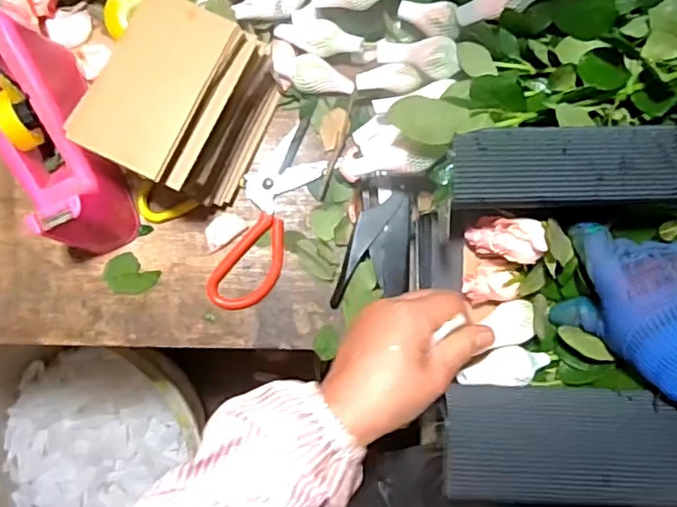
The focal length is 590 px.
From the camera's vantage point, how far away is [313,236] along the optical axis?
1.881 ft

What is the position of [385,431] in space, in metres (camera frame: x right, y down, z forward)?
(0.030, 0.113, 0.372)

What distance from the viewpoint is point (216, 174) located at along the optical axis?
0.533 metres

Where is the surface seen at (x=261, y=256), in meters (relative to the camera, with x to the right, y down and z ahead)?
(-0.075, 0.003, 0.571)

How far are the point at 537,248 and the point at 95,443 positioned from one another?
42.80 inches

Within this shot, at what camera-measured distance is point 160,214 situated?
0.568 metres

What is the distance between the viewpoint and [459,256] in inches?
18.69

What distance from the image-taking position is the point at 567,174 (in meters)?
0.388

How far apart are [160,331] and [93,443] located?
0.779 metres

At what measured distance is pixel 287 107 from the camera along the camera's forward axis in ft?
1.883

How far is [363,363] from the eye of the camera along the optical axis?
0.386 meters

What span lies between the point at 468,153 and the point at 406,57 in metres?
0.176

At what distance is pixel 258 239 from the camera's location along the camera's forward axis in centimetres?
56.5

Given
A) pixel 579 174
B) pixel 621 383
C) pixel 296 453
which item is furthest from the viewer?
pixel 621 383

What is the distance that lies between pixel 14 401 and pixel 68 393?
0.383 ft

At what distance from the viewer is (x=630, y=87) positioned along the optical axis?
1.508 feet

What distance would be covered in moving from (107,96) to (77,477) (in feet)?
3.319

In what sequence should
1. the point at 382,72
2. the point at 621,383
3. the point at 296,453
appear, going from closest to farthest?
the point at 296,453
the point at 621,383
the point at 382,72

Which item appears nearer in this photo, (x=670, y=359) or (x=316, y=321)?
(x=670, y=359)

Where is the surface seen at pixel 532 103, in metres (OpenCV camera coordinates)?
(0.161, -0.124, 0.482)

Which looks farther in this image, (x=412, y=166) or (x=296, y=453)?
(x=412, y=166)

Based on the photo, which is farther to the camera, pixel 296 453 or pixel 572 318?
pixel 572 318

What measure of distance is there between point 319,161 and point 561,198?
0.255m
